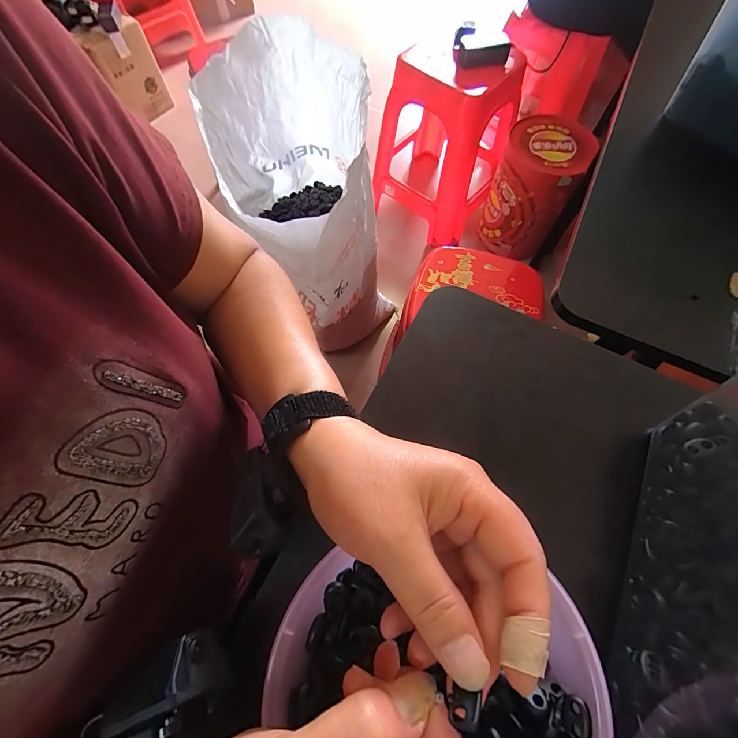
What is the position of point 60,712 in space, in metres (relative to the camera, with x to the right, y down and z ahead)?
(-0.163, 0.183, 0.195)

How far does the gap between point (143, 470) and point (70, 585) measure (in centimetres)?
5.9

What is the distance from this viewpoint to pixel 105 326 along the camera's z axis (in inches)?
7.37

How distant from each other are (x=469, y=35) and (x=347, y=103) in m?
0.572

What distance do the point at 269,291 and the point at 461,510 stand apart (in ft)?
0.704

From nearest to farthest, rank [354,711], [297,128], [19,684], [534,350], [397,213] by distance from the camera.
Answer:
[354,711] → [19,684] → [534,350] → [297,128] → [397,213]

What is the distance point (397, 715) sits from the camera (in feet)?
0.441

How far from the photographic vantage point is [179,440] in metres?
0.226

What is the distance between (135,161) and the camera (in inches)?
7.95

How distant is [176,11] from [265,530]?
2039 millimetres

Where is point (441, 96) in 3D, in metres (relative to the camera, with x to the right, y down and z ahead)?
(0.187, -0.692, 0.945)

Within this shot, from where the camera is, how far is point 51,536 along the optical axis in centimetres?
17.5

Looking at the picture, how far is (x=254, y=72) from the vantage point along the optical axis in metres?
0.600

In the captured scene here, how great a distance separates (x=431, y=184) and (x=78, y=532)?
1563 millimetres

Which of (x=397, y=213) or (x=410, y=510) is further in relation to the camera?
(x=397, y=213)

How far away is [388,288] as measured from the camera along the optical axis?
55.13 inches

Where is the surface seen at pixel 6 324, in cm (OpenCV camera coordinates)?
(-14.7, -1.8, 15.2)

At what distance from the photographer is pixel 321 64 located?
1.941 feet

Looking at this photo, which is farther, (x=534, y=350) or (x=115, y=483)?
(x=534, y=350)

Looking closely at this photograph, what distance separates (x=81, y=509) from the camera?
0.183 meters

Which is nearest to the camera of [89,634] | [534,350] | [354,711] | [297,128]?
[354,711]

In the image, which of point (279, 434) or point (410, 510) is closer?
point (410, 510)

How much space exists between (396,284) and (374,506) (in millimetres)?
1293
